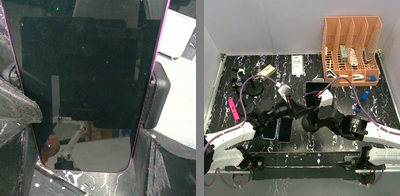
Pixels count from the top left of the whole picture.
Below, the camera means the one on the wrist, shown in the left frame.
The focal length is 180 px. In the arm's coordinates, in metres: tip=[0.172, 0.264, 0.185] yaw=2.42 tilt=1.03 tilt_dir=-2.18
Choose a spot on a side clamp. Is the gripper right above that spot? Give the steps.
Side clamp: pixel (157, 98)
Where the gripper would land: (86, 120)
Error right in the picture ≈ 0.051 m
Error up in the picture ≈ 0.010 m
Picture right, in the arm's axes = (cos(yaw), sin(yaw)) = (cos(2.42), sin(2.42)) = (-0.751, 0.661)
Picture up, in the arm's axes = (-sin(yaw), cos(yaw)) = (-0.661, -0.751)
Move = error right × picture right + error up × picture up = 0.051 × (-0.751, 0.661) + 0.010 × (-0.661, -0.751) = (-0.045, 0.026) m
New position = tip + move = (0.172, 0.264) + (-0.045, 0.026) = (0.127, 0.290) m
Distance to move = √((-0.045)² + 0.026²) = 0.052 m
Lined up (within 0.02 m)? 0.052 ≥ 0.02, so no
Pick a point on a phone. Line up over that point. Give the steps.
Phone: pixel (81, 73)
Where the gripper would land: (86, 120)
Error right in the picture ≈ 0.011 m (measured parallel to the ground, though from here the point appears left of the landing spot)
Error up in the picture ≈ 0.023 m
Picture right, in the arm's axes = (cos(yaw), sin(yaw)) = (cos(2.42), sin(2.42)) = (-0.751, 0.661)
Picture up, in the arm's axes = (-sin(yaw), cos(yaw)) = (-0.661, -0.751)
Move = error right × picture right + error up × picture up = 0.011 × (-0.751, 0.661) + 0.023 × (-0.661, -0.751) = (-0.023, -0.010) m
New position = tip + move = (0.172, 0.264) + (-0.023, -0.010) = (0.149, 0.254) m
Distance to move = √((-0.023)² + (-0.010)²) = 0.025 m
Already lined up (within 0.02 m)? 0.025 ≥ 0.02, so no
